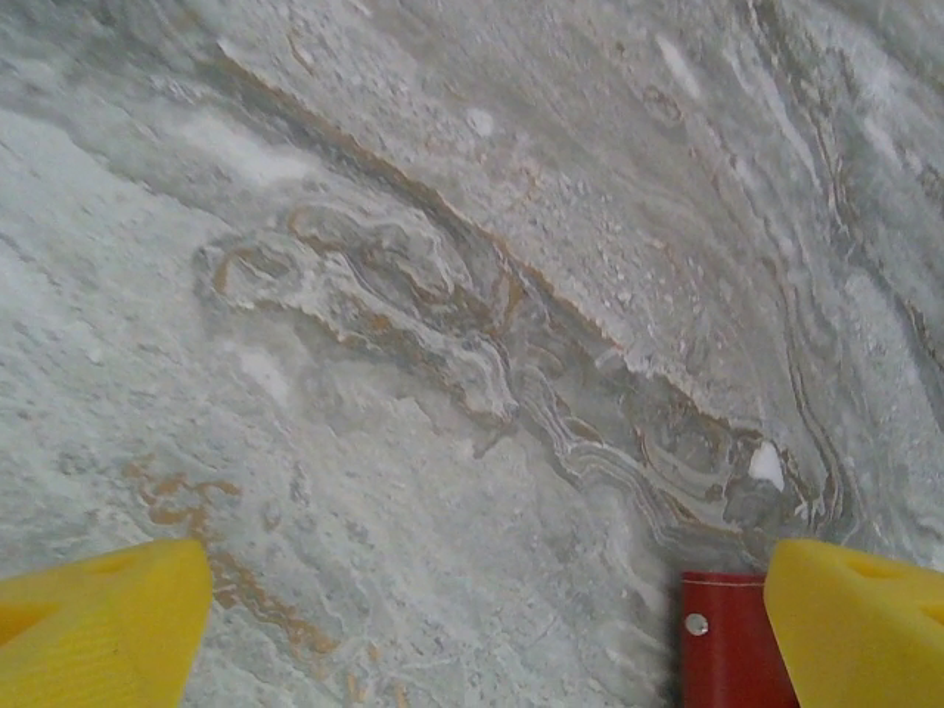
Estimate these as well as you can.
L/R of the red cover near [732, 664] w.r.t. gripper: Right
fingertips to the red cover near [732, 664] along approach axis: 6.3 cm
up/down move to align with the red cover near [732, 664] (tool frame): 10.8 cm down
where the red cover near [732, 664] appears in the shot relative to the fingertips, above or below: Below
